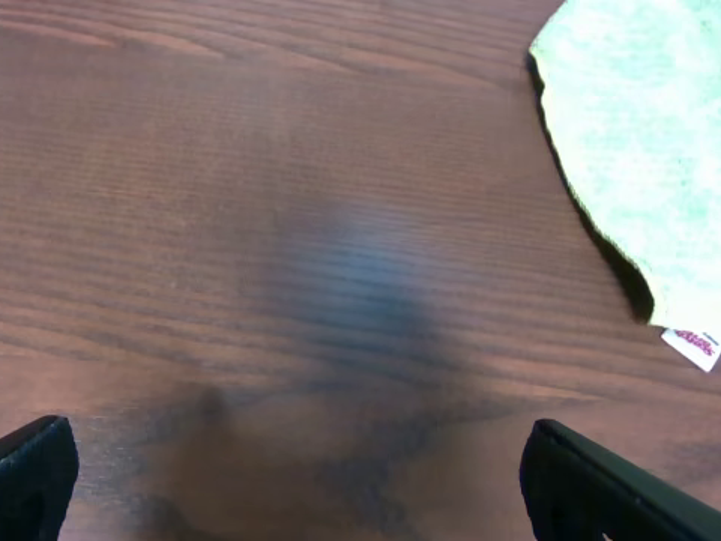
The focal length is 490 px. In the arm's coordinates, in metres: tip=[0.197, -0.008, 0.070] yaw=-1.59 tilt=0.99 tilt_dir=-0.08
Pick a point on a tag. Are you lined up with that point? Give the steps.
Tag: at (700, 346)
Spot straight below the gripper: (267, 492)
Error right in the image ≈ 0.186 m
Error up in the image ≈ 0.061 m
Image right, in the arm's axes = (cos(yaw), sin(yaw)) = (cos(-1.59), sin(-1.59)) = (-0.019, -1.000)
Image up, in the arm's axes = (-sin(yaw), cos(yaw)) = (1.000, -0.019)
Move = error right · image right + error up · image up = 0.186 · (-0.019, -1.000) + 0.061 · (1.000, -0.019) = (0.057, -0.187) m
Goal = tip + move = (0.197, -0.008) + (0.057, -0.187) = (0.254, -0.195) m
Length of the move = √(0.057² + (-0.187)²) = 0.195 m
Lined up (within 0.02 m)? 0.195 ≥ 0.02, so no
